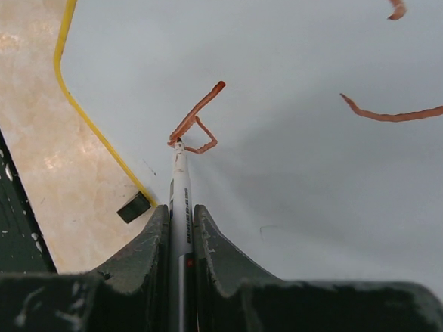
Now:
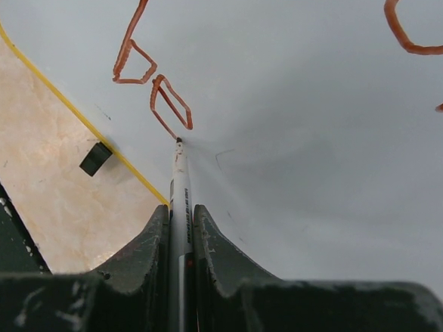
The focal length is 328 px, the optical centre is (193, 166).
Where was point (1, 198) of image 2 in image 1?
[33, 233]
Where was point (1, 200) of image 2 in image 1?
[33, 235]
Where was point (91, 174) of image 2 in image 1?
[127, 221]
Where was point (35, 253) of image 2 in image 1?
hidden
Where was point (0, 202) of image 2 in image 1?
[32, 237]
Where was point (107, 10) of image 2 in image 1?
[177, 88]
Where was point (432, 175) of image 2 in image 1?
out of view
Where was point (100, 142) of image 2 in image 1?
[140, 192]
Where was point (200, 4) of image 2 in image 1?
[273, 104]
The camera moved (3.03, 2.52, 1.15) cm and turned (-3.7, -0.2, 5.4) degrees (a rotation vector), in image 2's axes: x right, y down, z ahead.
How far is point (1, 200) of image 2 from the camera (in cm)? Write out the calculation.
Match in image 1: (33, 235)
Lens distortion: small
With the camera's turn undone = (33, 235) rotated by (3.7, 0.2, -5.4) degrees = (43, 227)
Parallax in x = 43 - 1 = 42 px
Pixels from centre = 43 - 193 = -150 px
Depth = (focal length * move right - pixels from centre * move ahead) / parallax = (328 * 3.03 - (-150) * 1.15) / 42 = (993.84 - (-172.5)) / 42 = 1166.34 / 42 = 27.8 cm
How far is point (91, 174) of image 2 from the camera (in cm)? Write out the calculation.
Match in image 1: (127, 221)
Lens distortion: small
With the camera's turn undone = (127, 221) rotated by (3.7, 0.2, -5.4) degrees = (133, 205)
Parallax in x = 133 - 91 = 42 px
Pixels from centre = 133 - 193 = -60 px
Depth = (focal length * move right - pixels from centre * move ahead) / parallax = (328 * 3.03 - (-60) * 1.15) / 42 = (993.84 - (-69)) / 42 = 1062.84 / 42 = 25.3 cm
